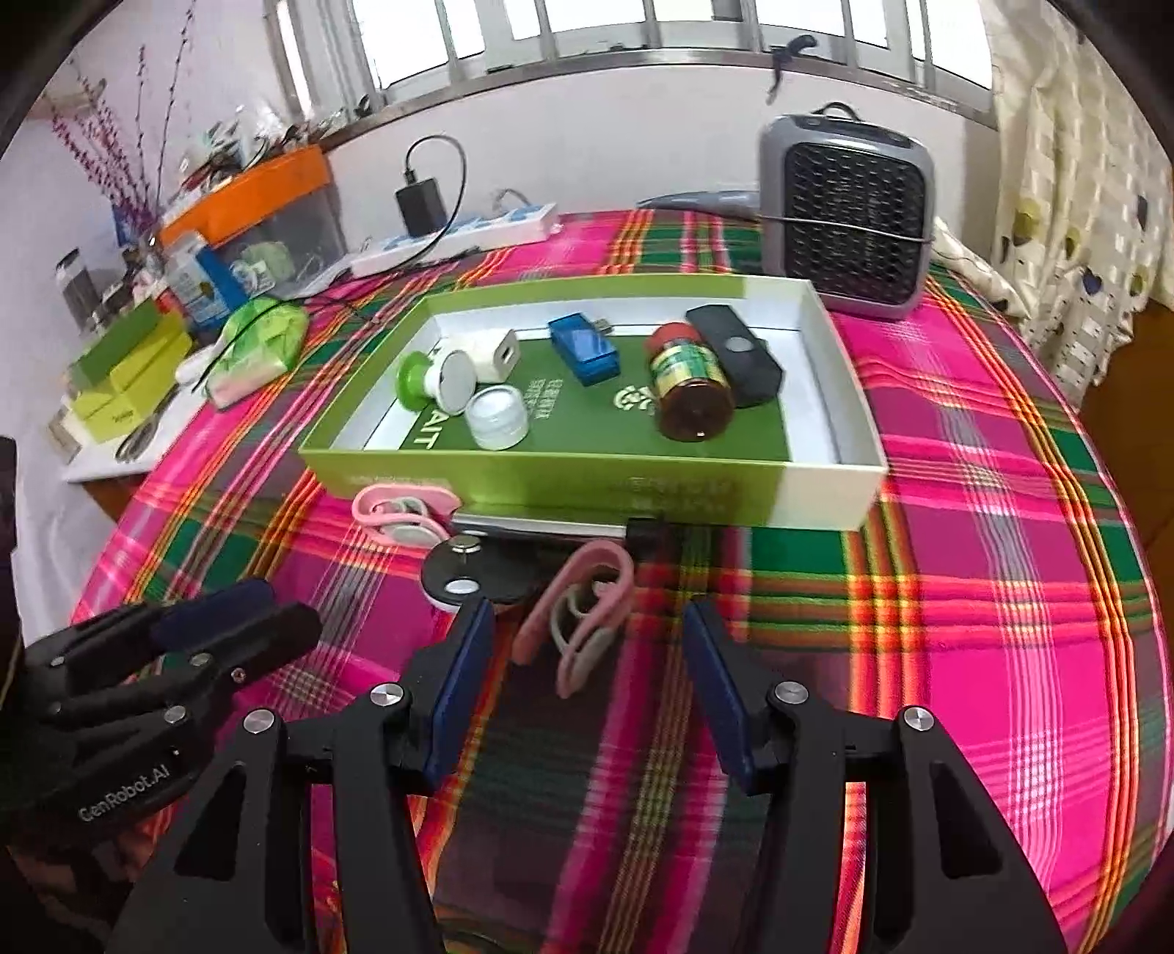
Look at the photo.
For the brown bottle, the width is 30 mm.
